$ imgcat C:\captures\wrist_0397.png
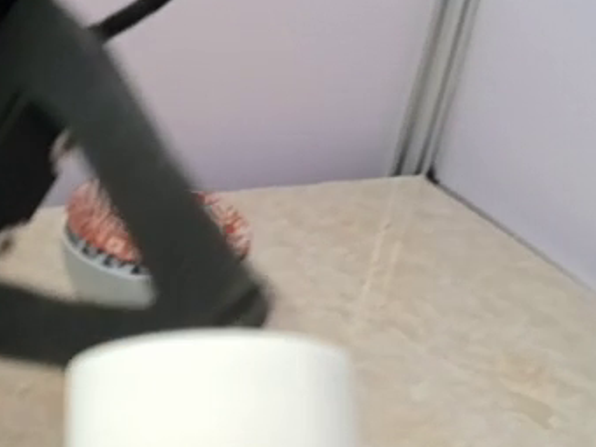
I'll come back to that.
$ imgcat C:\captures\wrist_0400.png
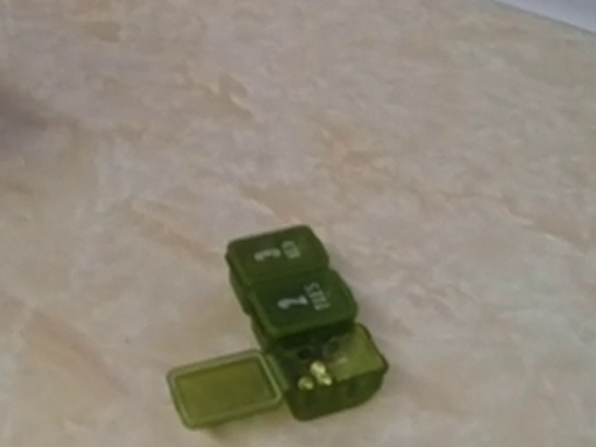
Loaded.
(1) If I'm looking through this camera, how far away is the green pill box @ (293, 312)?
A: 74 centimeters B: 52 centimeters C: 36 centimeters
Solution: C: 36 centimeters
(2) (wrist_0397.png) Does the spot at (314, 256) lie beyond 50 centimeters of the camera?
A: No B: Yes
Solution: B: Yes
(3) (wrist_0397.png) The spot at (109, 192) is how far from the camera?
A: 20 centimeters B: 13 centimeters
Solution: B: 13 centimeters
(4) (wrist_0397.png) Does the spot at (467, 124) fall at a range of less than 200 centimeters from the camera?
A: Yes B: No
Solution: A: Yes
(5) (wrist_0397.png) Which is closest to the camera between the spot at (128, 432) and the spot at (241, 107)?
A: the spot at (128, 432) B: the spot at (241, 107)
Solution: A: the spot at (128, 432)
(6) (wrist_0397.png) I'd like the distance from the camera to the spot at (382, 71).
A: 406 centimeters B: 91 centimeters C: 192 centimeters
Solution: B: 91 centimeters
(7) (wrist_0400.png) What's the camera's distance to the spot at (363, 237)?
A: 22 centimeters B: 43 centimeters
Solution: B: 43 centimeters
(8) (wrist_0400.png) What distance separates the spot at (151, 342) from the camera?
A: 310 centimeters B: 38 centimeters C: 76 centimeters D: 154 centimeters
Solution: B: 38 centimeters
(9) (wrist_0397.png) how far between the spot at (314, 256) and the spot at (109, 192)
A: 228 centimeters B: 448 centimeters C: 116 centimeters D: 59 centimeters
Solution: D: 59 centimeters
